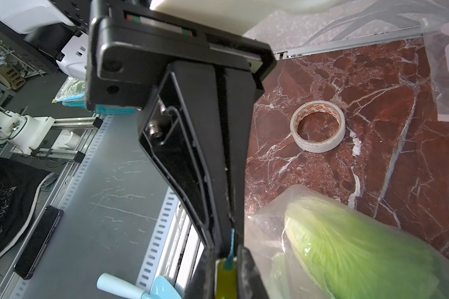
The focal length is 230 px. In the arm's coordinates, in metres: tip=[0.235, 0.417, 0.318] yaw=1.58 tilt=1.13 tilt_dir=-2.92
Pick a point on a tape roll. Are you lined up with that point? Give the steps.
Tape roll: at (320, 105)
Where the gripper would land if it went straight down: (224, 257)
Error right in the picture ≈ 0.073 m
Error up in the picture ≈ 0.276 m
Picture right, in the arm's axes = (cos(yaw), sin(yaw)) = (cos(1.58), sin(1.58)) = (-0.009, 1.000)
Picture up, in the arm's axes = (-sin(yaw), cos(yaw)) = (-1.000, -0.009)
Move = error right × picture right + error up × picture up = 0.073 × (-0.009, 1.000) + 0.276 × (-1.000, -0.009) = (-0.277, 0.071) m
New position = tip + move = (0.235, 0.417) + (-0.277, 0.071) = (-0.042, 0.488) m
Distance to move = √((-0.277)² + 0.071²) = 0.286 m
Lined up (within 0.02 m)? 0.286 ≥ 0.02, so no
